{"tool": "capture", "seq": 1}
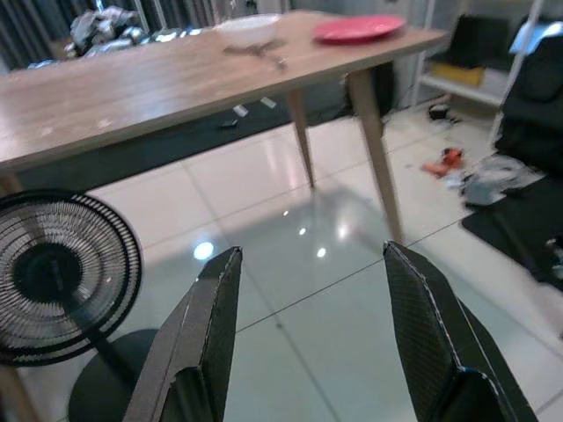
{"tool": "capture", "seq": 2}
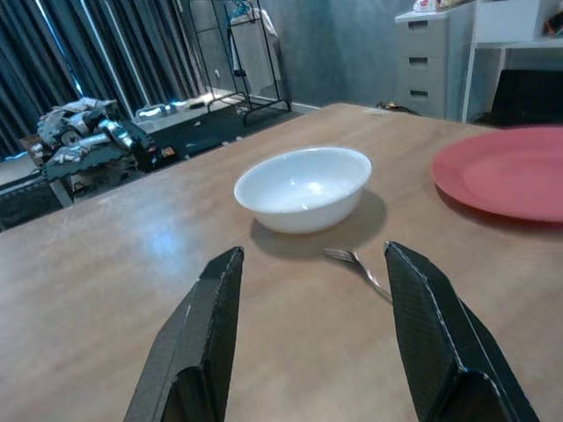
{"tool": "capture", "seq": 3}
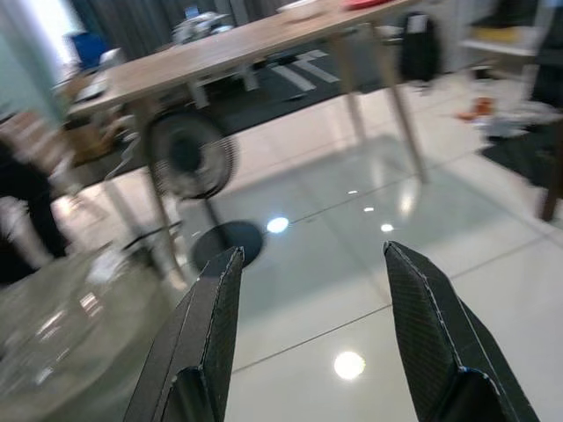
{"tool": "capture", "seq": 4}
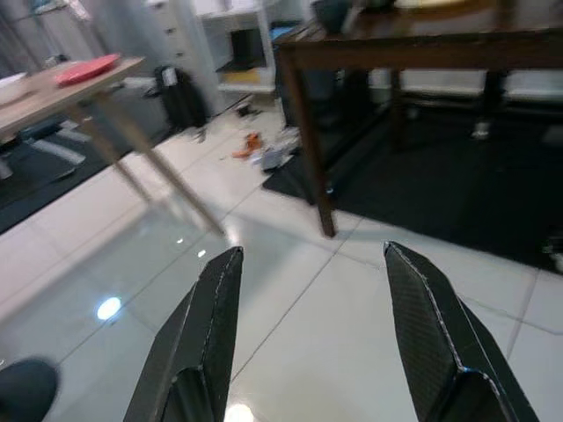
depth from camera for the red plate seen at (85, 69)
98.2 cm.
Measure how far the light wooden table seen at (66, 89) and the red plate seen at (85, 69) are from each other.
9.1 cm.
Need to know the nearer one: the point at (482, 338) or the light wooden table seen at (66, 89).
The point at (482, 338).
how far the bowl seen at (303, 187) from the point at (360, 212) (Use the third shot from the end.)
8.3 cm.
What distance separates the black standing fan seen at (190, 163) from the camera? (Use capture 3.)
112.2 cm.
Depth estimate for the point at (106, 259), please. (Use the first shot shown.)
66.6 cm.
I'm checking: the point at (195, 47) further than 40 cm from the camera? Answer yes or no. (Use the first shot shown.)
Yes.
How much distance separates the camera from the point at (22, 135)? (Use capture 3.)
123.3 cm.
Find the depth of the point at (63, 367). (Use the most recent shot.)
104.7 cm.
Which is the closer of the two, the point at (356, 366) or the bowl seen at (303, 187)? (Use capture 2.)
The point at (356, 366).
